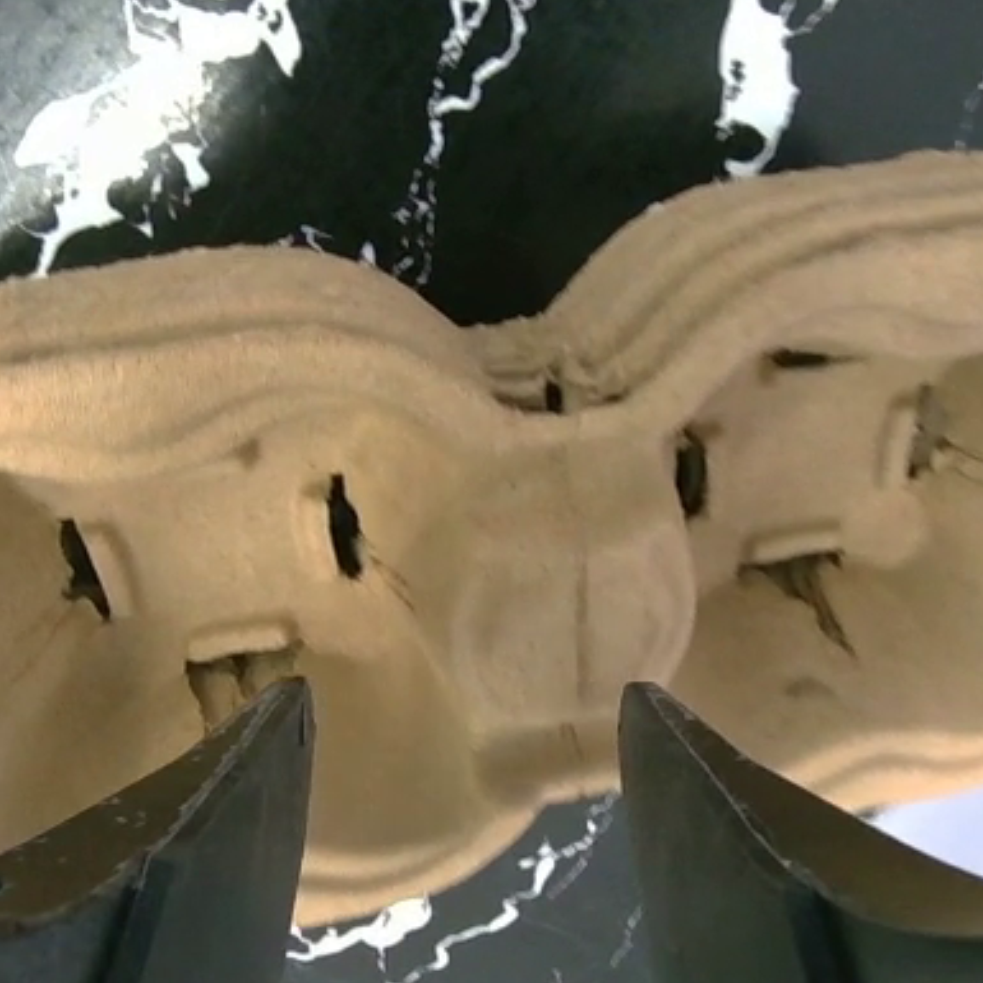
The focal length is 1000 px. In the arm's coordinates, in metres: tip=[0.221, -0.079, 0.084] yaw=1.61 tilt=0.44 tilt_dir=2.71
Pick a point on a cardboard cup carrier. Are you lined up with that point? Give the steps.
Cardboard cup carrier: pixel (491, 534)
Spot straight below the gripper: (462, 700)
Error right in the image: about 0.004 m
Error up in the image: about 0.028 m
Image right, in the arm's axes = (cos(yaw), sin(yaw)) = (cos(1.61), sin(1.61)) = (-0.039, 0.999)
Image up, in the arm's axes = (-sin(yaw), cos(yaw)) = (-0.999, -0.039)
Move = error right * image right + error up * image up = 0.004 * (-0.039, 0.999) + 0.028 * (-0.999, -0.039) = (-0.028, 0.003) m
Target = tip + move = (0.221, -0.079) + (-0.028, 0.003) = (0.193, -0.076) m
Length of the move = sqrt((-0.028)^2 + 0.003^2) = 0.028 m
Lined up (within 0.02 m)? 0.028 >= 0.02, so no
